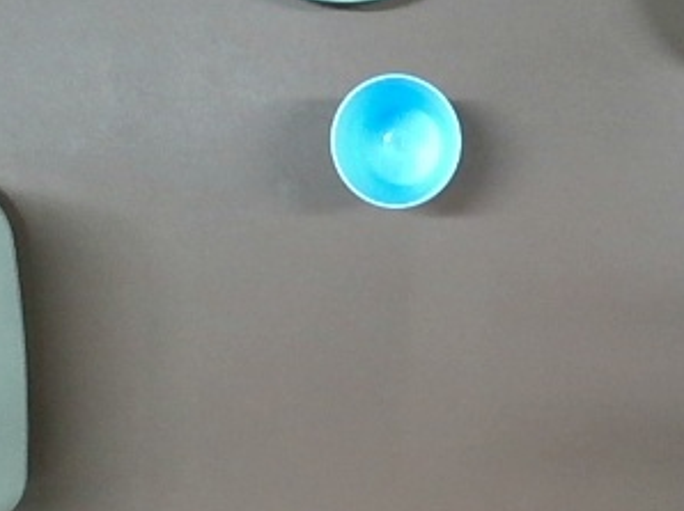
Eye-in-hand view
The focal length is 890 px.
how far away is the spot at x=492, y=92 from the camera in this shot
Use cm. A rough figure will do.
approx. 61 cm
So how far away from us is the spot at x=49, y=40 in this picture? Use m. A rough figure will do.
approx. 0.64 m
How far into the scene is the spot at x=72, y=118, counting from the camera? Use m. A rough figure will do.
approx. 0.64 m
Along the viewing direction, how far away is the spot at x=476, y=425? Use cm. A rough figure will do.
approx. 63 cm
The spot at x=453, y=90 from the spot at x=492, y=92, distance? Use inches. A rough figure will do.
approx. 1 in
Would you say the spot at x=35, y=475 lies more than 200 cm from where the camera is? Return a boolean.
false
